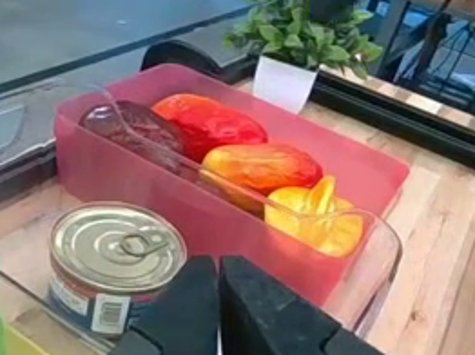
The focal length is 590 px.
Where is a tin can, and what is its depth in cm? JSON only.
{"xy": [118, 247], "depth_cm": 37.3}
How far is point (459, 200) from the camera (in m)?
0.616
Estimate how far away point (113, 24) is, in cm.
360.4
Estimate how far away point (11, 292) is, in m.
0.380
